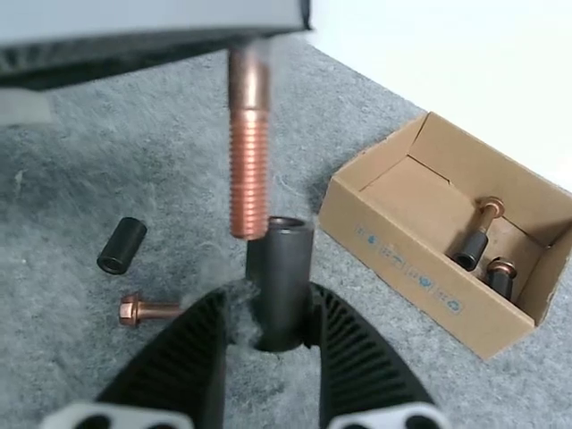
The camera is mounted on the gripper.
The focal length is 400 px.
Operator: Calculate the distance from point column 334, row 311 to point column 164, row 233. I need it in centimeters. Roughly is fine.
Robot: Roughly 20 cm in a straight line.
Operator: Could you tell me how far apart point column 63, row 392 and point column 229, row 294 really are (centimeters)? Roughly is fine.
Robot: Estimated: 15 cm.
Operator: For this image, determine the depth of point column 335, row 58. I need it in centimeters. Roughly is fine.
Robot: I'd say 54 cm.
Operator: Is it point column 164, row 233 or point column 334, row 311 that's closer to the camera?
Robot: Point column 334, row 311, by the look of it.
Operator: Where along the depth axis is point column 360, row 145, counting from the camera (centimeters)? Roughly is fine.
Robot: The depth is 43 cm.
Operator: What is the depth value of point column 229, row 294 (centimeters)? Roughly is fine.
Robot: It's roughly 11 cm from the lens.
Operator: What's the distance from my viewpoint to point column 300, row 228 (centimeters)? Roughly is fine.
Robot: It's about 11 cm away.
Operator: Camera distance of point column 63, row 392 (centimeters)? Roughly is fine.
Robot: The camera is 20 cm from point column 63, row 392.
